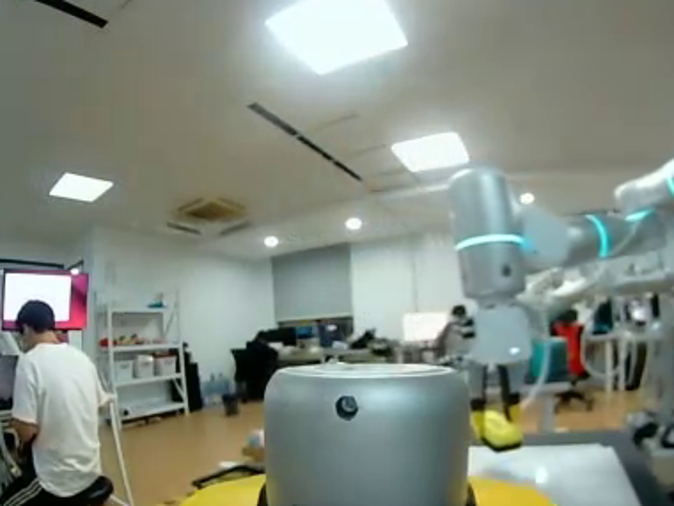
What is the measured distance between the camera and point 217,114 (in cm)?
259.0

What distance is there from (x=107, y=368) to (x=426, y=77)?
4599 millimetres

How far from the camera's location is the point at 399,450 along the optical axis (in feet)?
0.212

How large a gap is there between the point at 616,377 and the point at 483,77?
13.355 feet

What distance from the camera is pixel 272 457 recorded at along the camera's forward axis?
0.242 ft

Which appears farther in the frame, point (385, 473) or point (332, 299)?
point (332, 299)

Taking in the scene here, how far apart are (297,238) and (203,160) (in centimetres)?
256.6

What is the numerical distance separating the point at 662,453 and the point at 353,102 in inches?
114.72

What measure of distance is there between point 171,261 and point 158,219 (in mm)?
903

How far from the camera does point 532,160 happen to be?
3376 mm

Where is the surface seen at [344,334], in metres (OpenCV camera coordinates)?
(0.115, 1.229, 5.584)

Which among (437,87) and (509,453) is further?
(437,87)

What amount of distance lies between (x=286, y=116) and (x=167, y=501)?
2.815 meters

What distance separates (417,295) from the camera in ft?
17.144

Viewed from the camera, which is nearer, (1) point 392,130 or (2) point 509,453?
(2) point 509,453

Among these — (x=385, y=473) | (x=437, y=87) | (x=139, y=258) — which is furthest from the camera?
(x=139, y=258)

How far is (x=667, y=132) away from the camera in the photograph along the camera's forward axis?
230.5cm

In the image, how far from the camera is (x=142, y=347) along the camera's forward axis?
4.302 metres

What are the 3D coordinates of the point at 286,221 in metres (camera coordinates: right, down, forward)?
(-0.677, -0.437, 5.022)

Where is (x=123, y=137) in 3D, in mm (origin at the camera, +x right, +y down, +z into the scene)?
(-1737, -1004, 2619)

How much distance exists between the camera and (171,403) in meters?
4.405

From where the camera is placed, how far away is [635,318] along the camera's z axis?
357.8 centimetres

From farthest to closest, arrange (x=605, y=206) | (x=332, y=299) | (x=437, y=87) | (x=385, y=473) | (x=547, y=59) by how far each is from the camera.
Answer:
(x=332, y=299) → (x=605, y=206) → (x=437, y=87) → (x=547, y=59) → (x=385, y=473)
